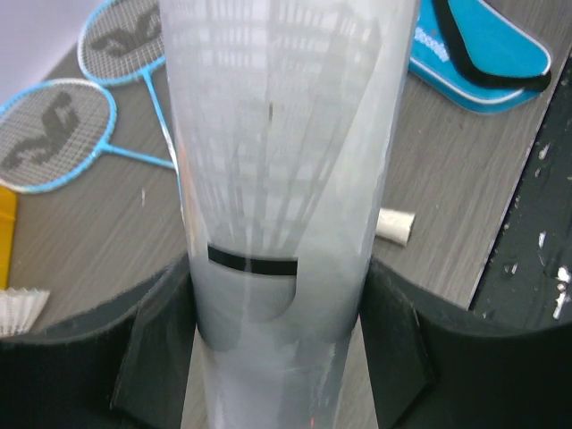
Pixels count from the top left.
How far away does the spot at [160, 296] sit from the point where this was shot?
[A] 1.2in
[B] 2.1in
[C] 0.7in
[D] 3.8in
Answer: [D] 3.8in
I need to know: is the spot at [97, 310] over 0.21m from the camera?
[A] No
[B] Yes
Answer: [A] No
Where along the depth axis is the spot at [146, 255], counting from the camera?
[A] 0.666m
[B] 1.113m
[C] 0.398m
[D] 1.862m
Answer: [C] 0.398m
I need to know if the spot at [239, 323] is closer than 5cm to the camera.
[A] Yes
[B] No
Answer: [B] No
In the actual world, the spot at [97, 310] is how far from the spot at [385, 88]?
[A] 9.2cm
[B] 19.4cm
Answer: [A] 9.2cm
